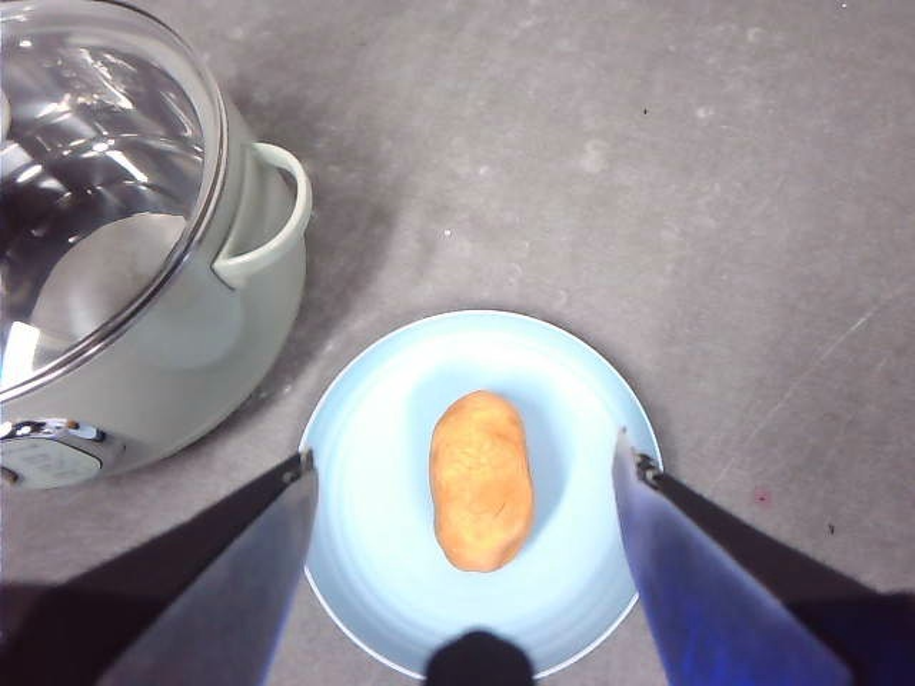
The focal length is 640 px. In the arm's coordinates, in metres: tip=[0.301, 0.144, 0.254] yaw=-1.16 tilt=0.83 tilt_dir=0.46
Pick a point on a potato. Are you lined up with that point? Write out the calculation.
Potato: at (472, 453)
Spot straight below the gripper: (489, 585)
Error right in the picture ≈ -0.006 m
Error up in the picture ≈ 0.054 m
Picture right, in the arm's axes = (cos(yaw), sin(yaw)) = (cos(-1.16), sin(-1.16)) = (0.399, -0.917)
Picture up, in the arm's axes = (-sin(yaw), cos(yaw)) = (0.917, 0.399)
Move = error right * picture right + error up * picture up = -0.006 * (0.399, -0.917) + 0.054 * (0.917, 0.399) = (0.047, 0.027) m
New position = tip + move = (0.301, 0.144) + (0.047, 0.027) = (0.348, 0.171) m
Distance to move = sqrt(0.047^2 + 0.027^2) = 0.054 m
Lined up (within 0.02 m)? 0.054 >= 0.02, so no
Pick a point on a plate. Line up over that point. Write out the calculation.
Plate: at (379, 572)
Spot straight below the gripper: (489, 585)
Error right in the picture ≈ -0.008 m
Error up in the picture ≈ -0.026 m, after correcting for the viewing angle (in raw pixels, the point is above the landing spot)
Picture right, in the arm's axes = (cos(yaw), sin(yaw)) = (cos(-1.16), sin(-1.16)) = (0.399, -0.917)
Picture up, in the arm's axes = (-sin(yaw), cos(yaw)) = (0.917, 0.399)
Move = error right * picture right + error up * picture up = -0.008 * (0.399, -0.917) + (-0.026) * (0.917, 0.399) = (-0.027, -0.003) m
New position = tip + move = (0.301, 0.144) + (-0.027, -0.003) = (0.274, 0.141) m
Distance to move = sqrt((-0.027)^2 + (-0.003)^2) = 0.027 m
Lined up to begin with (within 0.02 m)? 0.027 >= 0.02, so no
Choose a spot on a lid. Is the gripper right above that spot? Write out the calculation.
Lid: at (112, 110)
Spot straight below the gripper: (489, 585)
Error right in the picture ≈ -0.221 m
Error up in the picture ≈ 0.257 m
Picture right, in the arm's axes = (cos(yaw), sin(yaw)) = (cos(-1.16), sin(-1.16)) = (0.399, -0.917)
Picture up, in the arm's axes = (-sin(yaw), cos(yaw)) = (0.917, 0.399)
Move = error right * picture right + error up * picture up = -0.221 * (0.399, -0.917) + 0.257 * (0.917, 0.399) = (0.147, 0.305) m
New position = tip + move = (0.301, 0.144) + (0.147, 0.305) = (0.448, 0.449) m
Distance to move = sqrt(0.147^2 + 0.305^2) = 0.339 m
Lined up (within 0.02 m)? 0.339 >= 0.02, so no
